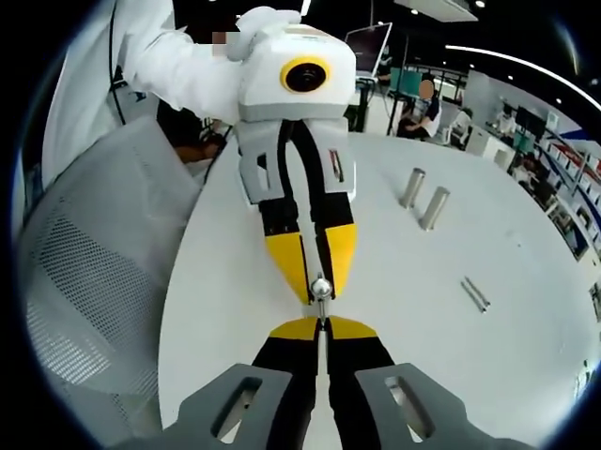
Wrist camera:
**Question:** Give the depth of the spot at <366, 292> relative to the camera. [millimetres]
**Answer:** 184 mm, roughly.

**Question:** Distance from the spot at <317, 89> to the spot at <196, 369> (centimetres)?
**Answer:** Somewhere around 22.5 cm.

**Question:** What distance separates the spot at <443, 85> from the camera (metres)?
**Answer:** Looks like 3.235 m.

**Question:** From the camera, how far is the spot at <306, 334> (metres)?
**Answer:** The depth is 0.088 m.

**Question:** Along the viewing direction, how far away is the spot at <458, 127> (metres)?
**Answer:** Roughly 2.143 m from the viewpoint.

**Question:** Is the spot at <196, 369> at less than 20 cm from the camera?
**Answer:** Yes

